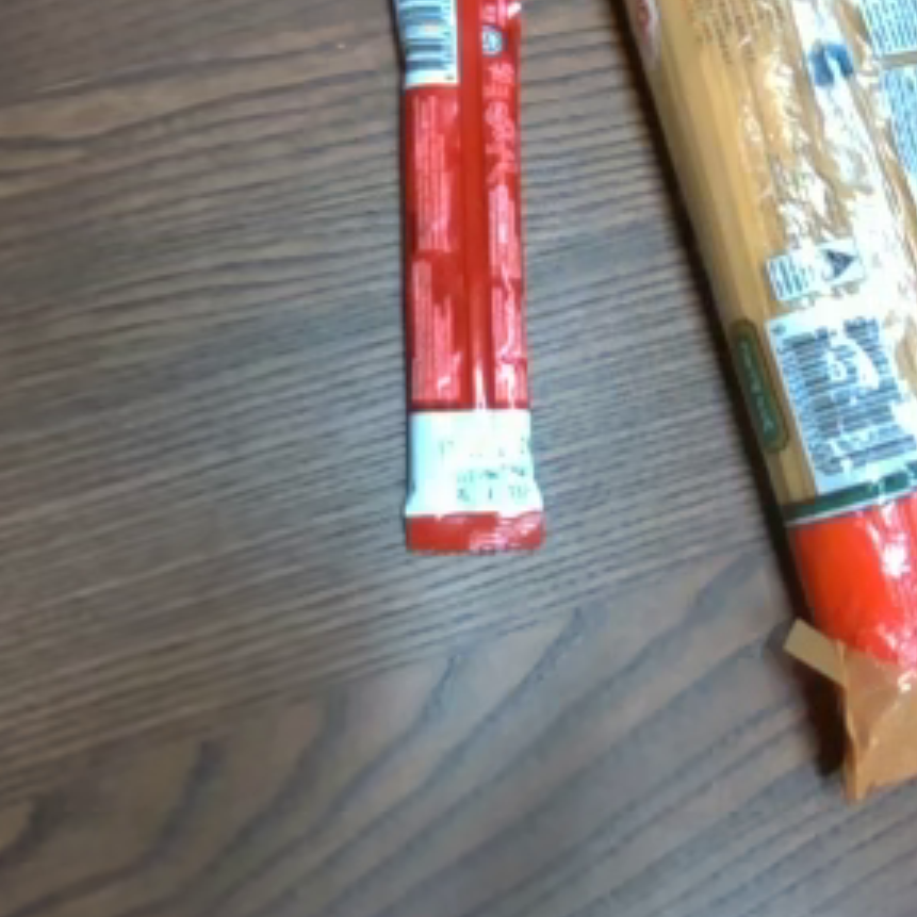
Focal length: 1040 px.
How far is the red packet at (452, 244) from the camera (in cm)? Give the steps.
Real size ≈ 2.8 cm
Edge pixels: (408, 246), (520, 243)
Size in pixels = √((520 - 408)² + (246 - 243)²) = 112 px
Depth = focal length · real size / size in pixels = 1040 · 2.8 / 112 = 26.0 cm
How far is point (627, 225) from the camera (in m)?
0.271
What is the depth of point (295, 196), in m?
0.259
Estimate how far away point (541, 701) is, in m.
0.254
